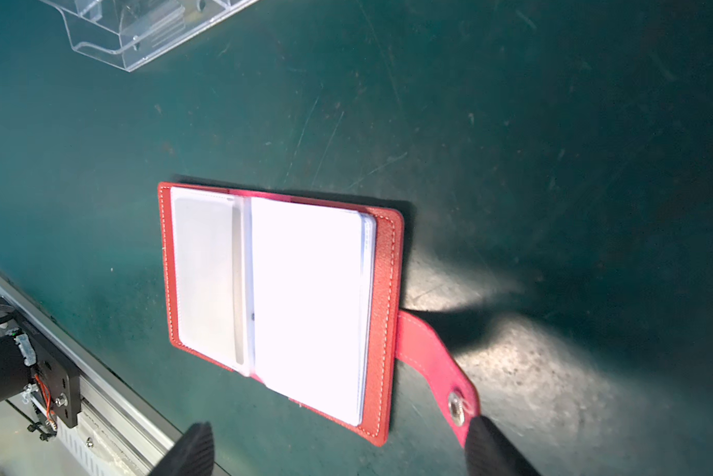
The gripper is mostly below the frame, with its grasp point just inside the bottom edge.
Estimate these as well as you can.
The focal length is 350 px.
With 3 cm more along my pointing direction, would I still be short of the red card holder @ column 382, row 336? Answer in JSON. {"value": true}
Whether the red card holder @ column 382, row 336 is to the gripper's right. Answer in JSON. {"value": true}
